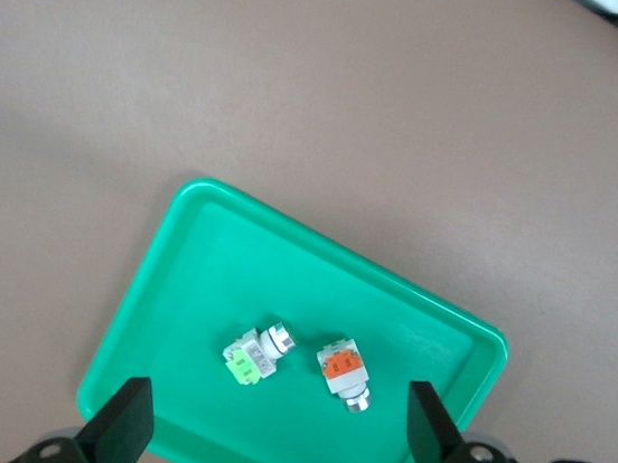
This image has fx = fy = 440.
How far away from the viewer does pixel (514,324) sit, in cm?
42.5 centimeters.
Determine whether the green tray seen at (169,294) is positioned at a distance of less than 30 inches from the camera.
Yep.
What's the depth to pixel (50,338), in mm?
396 millimeters.
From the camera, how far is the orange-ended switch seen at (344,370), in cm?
38.6 centimeters.
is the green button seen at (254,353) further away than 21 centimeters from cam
Yep.
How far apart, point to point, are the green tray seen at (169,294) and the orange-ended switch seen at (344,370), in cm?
17.4 centimeters.
